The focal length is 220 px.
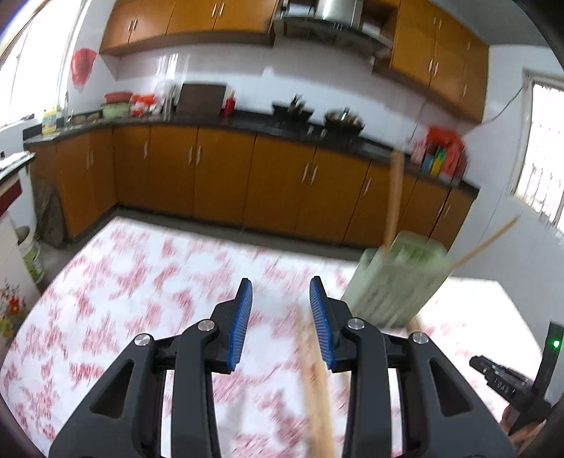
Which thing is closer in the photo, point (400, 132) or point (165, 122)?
point (165, 122)

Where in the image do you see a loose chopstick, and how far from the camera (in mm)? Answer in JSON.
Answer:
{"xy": [317, 387], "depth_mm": 214}

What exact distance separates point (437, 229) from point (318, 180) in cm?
117.9

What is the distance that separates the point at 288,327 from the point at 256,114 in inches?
70.42

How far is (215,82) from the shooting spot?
1.520m

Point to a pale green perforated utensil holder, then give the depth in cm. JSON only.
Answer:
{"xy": [394, 282], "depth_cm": 23.8}

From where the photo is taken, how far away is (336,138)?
56.08 inches

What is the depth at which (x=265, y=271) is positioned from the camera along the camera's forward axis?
15.01 inches

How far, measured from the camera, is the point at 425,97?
1.435 metres

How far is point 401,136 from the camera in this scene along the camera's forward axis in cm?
170.8

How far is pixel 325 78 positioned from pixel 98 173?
196.5 cm

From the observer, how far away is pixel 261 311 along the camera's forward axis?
12.14 inches

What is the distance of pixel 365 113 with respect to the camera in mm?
1634

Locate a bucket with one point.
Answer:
[30, 257]

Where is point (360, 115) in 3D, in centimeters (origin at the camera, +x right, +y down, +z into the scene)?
(70.3, -100.6, 164.6)

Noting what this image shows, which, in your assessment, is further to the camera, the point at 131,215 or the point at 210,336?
the point at 131,215

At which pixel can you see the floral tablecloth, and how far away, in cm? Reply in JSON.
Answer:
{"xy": [140, 299], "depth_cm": 26.3}

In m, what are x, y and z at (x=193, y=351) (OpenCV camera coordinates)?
(-0.030, 0.042, 0.062)

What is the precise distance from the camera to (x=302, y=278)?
1.269ft

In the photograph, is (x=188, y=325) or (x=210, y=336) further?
(x=188, y=325)

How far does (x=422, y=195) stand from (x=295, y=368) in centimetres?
164.6
